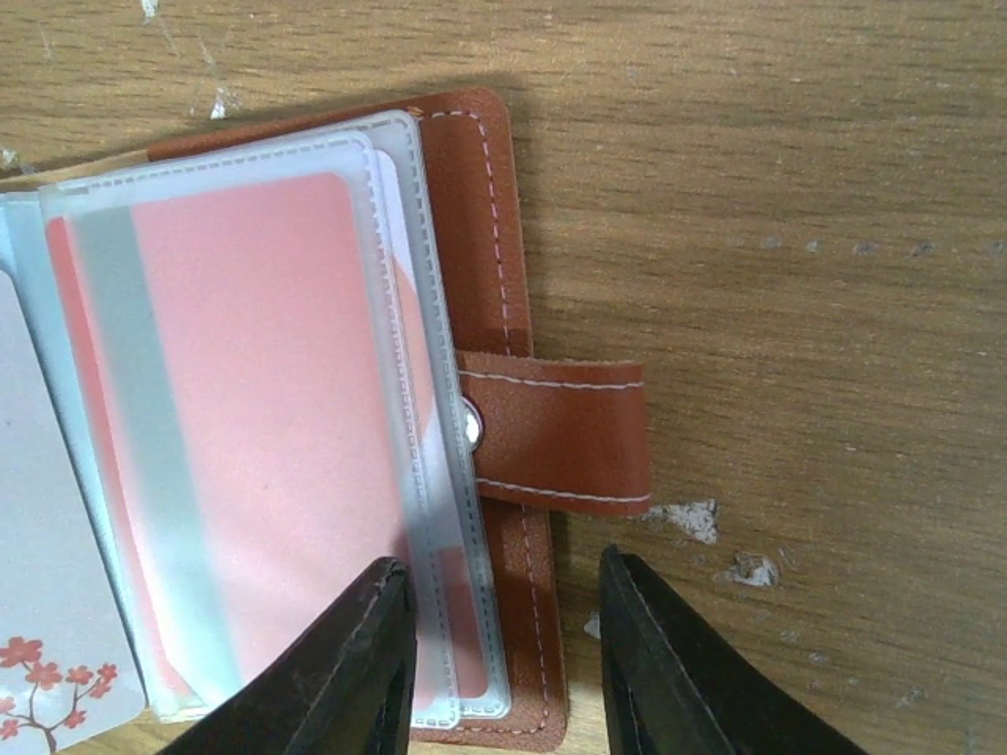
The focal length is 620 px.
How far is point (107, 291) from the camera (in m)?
0.096
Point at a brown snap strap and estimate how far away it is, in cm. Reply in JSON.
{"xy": [559, 434], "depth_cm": 8.5}
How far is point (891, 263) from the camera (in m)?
0.082
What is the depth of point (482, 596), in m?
0.094
